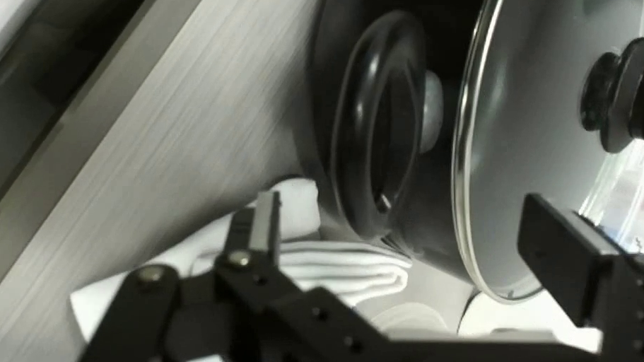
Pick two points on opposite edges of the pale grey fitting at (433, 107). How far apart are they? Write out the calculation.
Actual span ≈ 3.3 cm
Opposite edges: (430, 149), (436, 74)
Span in pixels = sqrt((436 - 430)^2 + (149 - 74)^2) = 75 px
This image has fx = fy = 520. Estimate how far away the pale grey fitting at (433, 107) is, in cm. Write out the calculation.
Distance from the camera = focal length * actual span / span in pixels = 520 * 3.3 / 75 = 22.9 cm
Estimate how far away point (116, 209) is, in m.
0.24
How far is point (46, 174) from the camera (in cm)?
22.8
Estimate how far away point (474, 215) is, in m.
0.24
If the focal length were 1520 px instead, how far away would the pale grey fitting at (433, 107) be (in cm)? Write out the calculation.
Distance from the camera = focal length * actual span / span in pixels = 1520 * 3.3 / 75 = 66.9 cm
